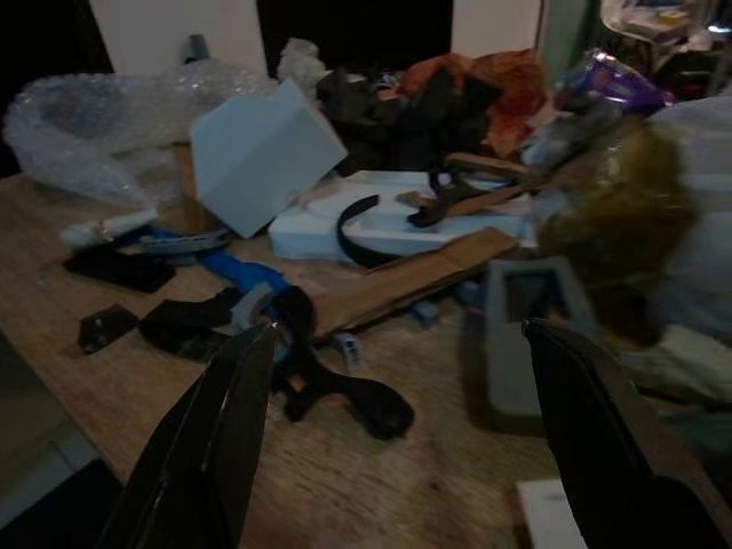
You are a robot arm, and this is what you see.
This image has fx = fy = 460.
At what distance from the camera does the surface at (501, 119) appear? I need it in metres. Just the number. 0.435
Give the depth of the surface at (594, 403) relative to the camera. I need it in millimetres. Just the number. 77
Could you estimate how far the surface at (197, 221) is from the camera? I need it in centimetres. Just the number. 34.8
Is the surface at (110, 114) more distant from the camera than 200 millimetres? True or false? True.
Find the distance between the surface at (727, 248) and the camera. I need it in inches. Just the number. 7.4
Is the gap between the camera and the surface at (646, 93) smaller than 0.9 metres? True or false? True.
